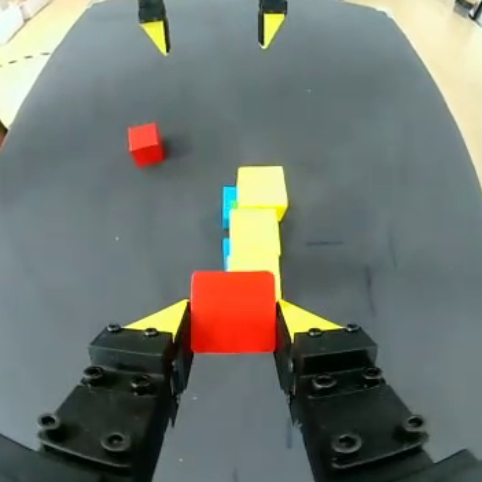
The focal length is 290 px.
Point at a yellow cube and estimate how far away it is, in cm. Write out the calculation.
Location: (260, 181)
Endpoints: (238, 193), (286, 193)
Size in the image = 286 - 238 = 48 px
True size: about 3.1 cm
Depth = focal length * true size / size in the image = 290 * 3.1 / 48 = 18.7 cm
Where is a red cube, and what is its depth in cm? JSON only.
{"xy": [144, 139], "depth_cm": 27.5}
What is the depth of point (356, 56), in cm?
40.0
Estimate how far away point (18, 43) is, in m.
1.660
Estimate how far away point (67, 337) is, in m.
0.212
